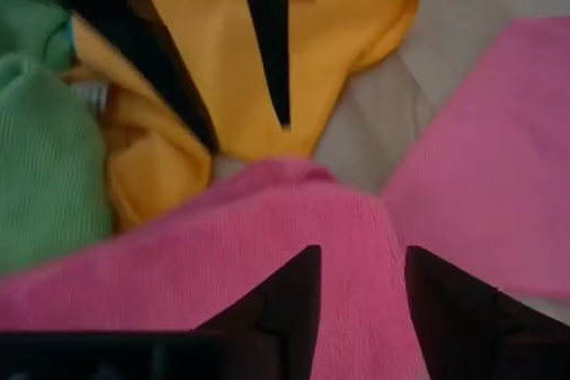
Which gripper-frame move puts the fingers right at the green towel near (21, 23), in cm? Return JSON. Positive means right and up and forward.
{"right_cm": -22.6, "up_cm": 8.7, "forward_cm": 17.3}
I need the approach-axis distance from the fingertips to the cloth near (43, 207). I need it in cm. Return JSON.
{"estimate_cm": 7.9}
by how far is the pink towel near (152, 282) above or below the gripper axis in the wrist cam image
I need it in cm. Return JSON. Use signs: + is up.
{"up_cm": -5.3}
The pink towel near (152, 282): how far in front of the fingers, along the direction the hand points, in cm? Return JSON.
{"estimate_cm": 7.3}
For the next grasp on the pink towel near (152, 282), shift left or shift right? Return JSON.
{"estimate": "left"}
